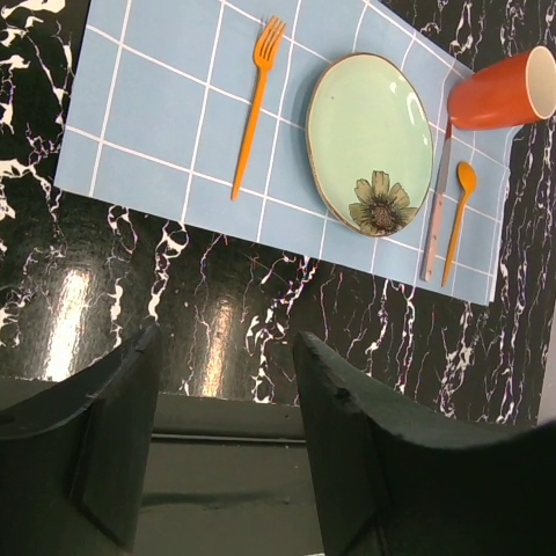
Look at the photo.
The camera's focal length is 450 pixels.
gripper tip distance to the pale green flower-printed plate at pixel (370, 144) ... 0.431m
the slim orange utensil at pixel (270, 39) L-R distance from jaws ... 0.034m right
remaining end effector advance to the slim orange utensil at pixel (270, 39) ... 0.383m
